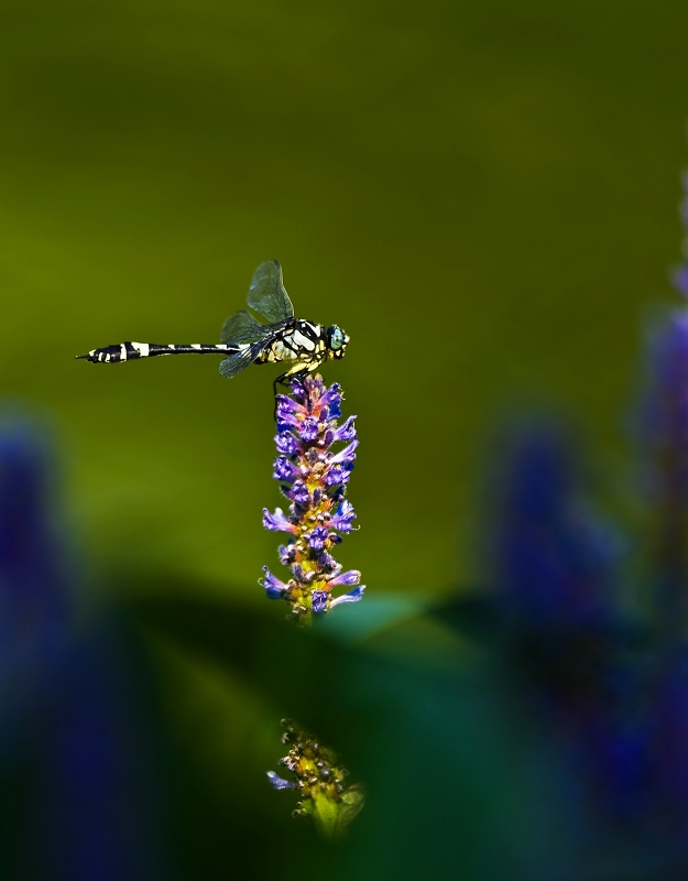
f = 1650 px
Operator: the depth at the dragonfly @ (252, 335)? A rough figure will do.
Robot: 45 cm
